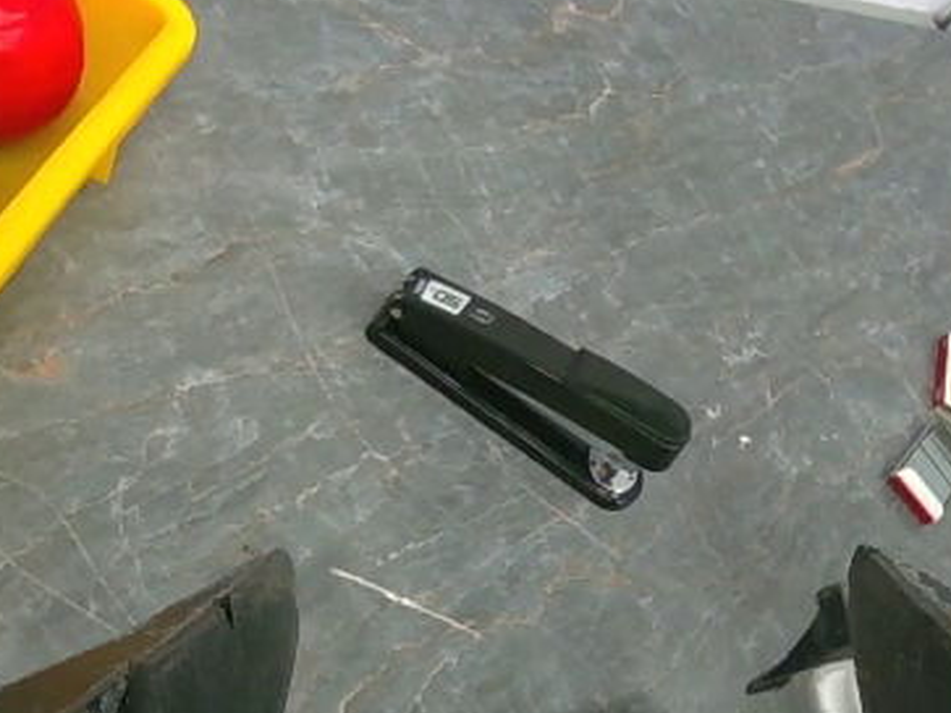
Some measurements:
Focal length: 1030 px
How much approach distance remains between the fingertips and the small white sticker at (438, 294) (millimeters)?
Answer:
Roughly 262 mm
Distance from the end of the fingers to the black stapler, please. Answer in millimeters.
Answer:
Roughly 318 mm
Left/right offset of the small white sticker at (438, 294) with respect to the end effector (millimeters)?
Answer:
61 mm left
